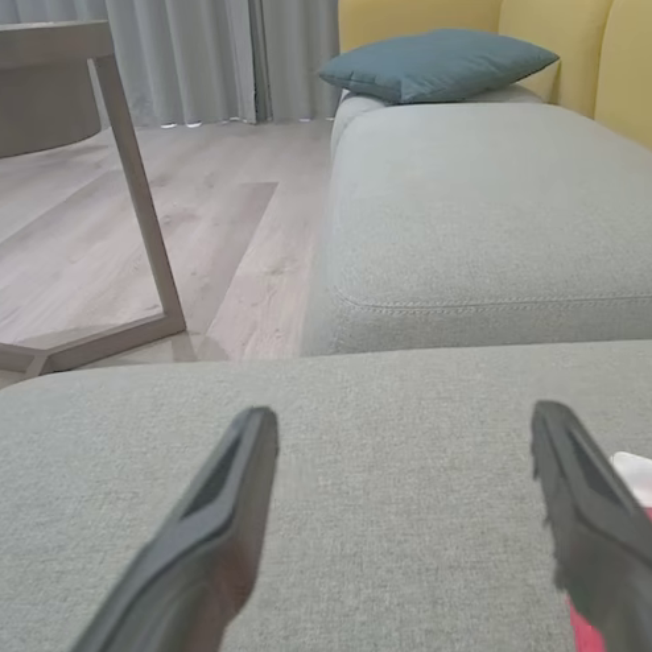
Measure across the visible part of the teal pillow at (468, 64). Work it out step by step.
Physical size ~ 63.2 cm
Endpoints: (319, 70), (554, 61)
Size in the image = sqrt((554 - 319)**2 + (70 - 61)**2) = 235 px
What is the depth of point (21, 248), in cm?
178.0
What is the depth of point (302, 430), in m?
0.352
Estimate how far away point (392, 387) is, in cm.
39.4
